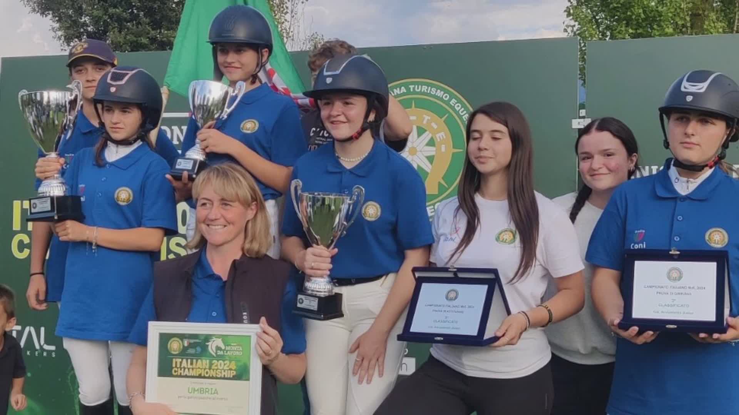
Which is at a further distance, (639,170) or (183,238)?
(183,238)

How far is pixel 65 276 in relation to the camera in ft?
11.4

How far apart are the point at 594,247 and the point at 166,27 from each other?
74.5 ft

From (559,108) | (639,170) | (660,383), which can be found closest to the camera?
(660,383)

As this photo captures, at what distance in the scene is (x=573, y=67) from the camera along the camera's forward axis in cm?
464

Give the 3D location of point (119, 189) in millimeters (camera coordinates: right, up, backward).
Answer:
(-1153, 84, -3336)

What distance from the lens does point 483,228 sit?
2.90 meters

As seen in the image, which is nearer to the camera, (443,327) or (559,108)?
(443,327)

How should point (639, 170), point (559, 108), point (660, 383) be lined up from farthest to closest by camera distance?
point (559, 108) > point (639, 170) > point (660, 383)

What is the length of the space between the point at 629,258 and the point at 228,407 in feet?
5.12

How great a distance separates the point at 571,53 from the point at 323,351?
8.82 feet

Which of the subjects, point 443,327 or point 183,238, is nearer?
point 443,327

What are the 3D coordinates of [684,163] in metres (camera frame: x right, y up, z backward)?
(1.18, 0.17, -2.71)

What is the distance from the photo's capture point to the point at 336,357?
3.02 metres

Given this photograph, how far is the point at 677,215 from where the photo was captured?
2.68 m

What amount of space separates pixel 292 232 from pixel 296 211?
0.21 m

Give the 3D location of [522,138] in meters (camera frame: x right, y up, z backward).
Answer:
(0.62, 0.28, -2.92)

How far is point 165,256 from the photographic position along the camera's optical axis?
5277 mm

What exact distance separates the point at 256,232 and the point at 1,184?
12.3 ft

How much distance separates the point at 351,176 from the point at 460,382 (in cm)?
95

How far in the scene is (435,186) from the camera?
484 centimetres

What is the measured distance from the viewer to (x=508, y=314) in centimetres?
273

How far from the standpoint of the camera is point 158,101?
350cm
